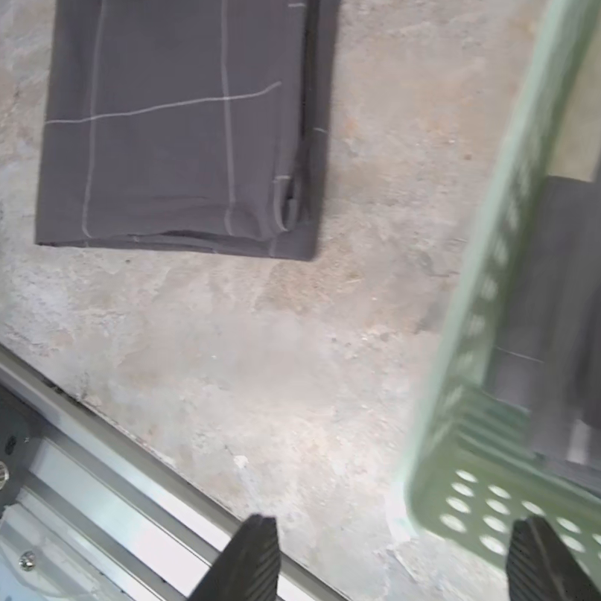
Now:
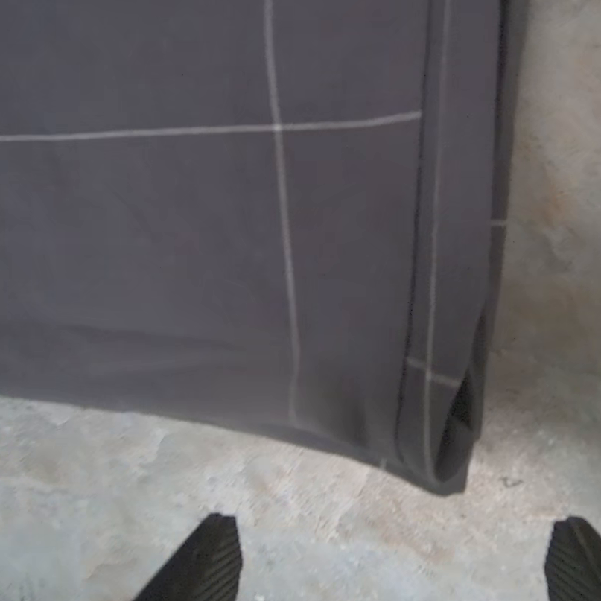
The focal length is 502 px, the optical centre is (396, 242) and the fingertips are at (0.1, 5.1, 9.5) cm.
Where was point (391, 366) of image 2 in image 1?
[267, 187]
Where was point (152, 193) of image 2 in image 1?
[170, 136]
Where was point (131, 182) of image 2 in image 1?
[161, 132]
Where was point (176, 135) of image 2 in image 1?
[182, 109]
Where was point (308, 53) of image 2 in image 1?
[240, 70]
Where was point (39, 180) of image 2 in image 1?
[120, 132]
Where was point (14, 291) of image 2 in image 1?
[102, 184]
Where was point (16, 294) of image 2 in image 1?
[103, 185]
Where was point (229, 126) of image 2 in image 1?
[204, 98]
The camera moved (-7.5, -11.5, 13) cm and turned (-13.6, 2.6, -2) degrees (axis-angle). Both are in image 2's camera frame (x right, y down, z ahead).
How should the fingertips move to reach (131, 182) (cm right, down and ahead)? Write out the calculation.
Same point in image 1: (161, 132)
Lens distortion: small, but non-square pixels can throw off triangulation
Estimated depth ≈ 13.4 cm
Right of the camera = (x − centre x) × depth ÷ focal length = (131 − 396) × 13.4 ÷ 502 = -7.1 cm
Down from the camera = (y − centre y) × depth ÷ focal length = (182 − 242) × 13.4 ÷ 502 = -1.6 cm
Offset = (right, down, depth) − fingertips = (-7.1, -1.6, 13.4) − (0.1, 5.1, 9.5) = (-7.2, -6.7, 3.9) cm
Would closing now pinch that exact spot? no
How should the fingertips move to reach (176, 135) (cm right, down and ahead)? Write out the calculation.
Same point in image 1: (182, 109)
Lens distortion: small, but non-square pixels can throw off triangulation
Estimated depth ≈ 12.9 cm
Right of the camera ≈ -5.7 cm
Down from the camera ≈ -2.6 cm
Offset = (right, down, depth) − fingertips = (-5.7, -2.6, 12.9) − (0.1, 5.1, 9.5) = (-5.8, -7.7, 3.4) cm
Would closing now pinch that exact spot? no
